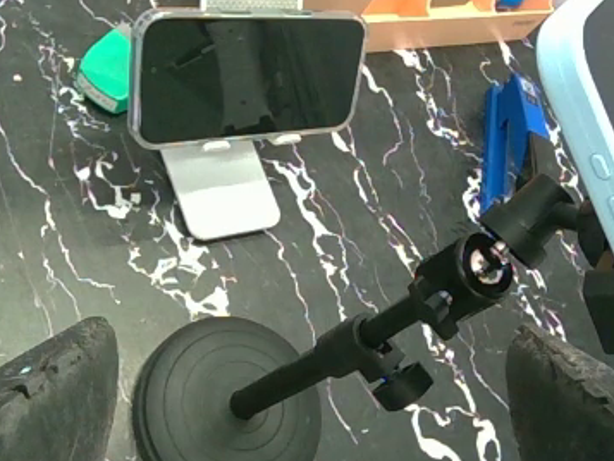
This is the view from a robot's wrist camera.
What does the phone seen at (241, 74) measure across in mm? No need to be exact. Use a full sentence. The real-world width of the phone seen at (241, 74) is close to 71 millimeters.
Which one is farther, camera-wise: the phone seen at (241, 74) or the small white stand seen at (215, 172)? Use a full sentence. Of the two, the phone seen at (241, 74) and the small white stand seen at (215, 172), the farther is the small white stand.
